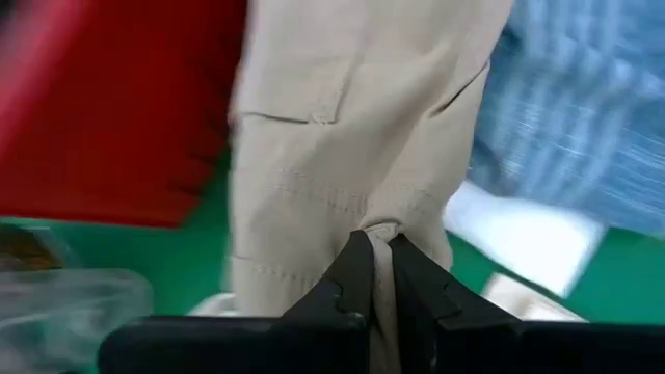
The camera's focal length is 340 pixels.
> Quick one: depth of the spot at pixel (526,271)? (in cm)
27.2 cm
> Between the spot at pixel (18,147) and the spot at pixel (612,279), what's the distance? (in cm)
39.2 cm
> Seen from the camera, which is farther off, the spot at pixel (152,17) or the spot at pixel (612,279)?
The spot at pixel (612,279)
> Please report the distance between the lens and the spot at pixel (58,214). (in cm)
20.4 cm
